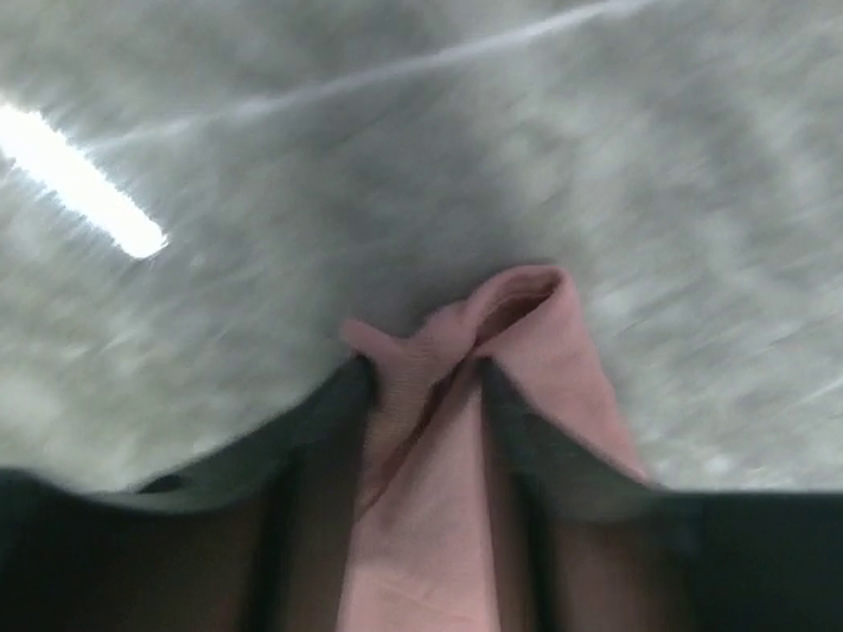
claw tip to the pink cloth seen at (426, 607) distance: 78mm
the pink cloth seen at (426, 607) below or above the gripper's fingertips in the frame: below
